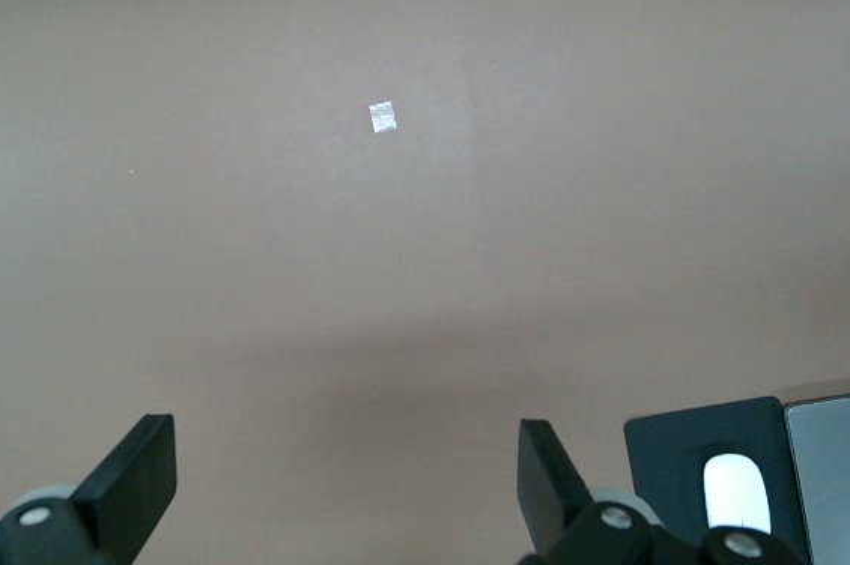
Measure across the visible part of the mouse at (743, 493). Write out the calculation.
Actual size ≈ 6.0 cm
Opposite edges: (704, 497), (766, 491)
Size in pixels = √((766 - 704)² + (497 - 491)²) = 62 px
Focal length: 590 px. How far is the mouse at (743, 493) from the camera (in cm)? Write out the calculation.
Distance from the camera = focal length · actual size / size in pixels = 590 · 6.0 / 62 = 57.1 cm
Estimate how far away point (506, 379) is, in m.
0.61
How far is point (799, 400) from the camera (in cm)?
59.4
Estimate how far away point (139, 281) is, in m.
0.63
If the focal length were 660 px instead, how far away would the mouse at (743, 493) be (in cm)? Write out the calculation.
Distance from the camera = focal length · actual size / size in pixels = 660 · 6.0 / 62 = 63.9 cm
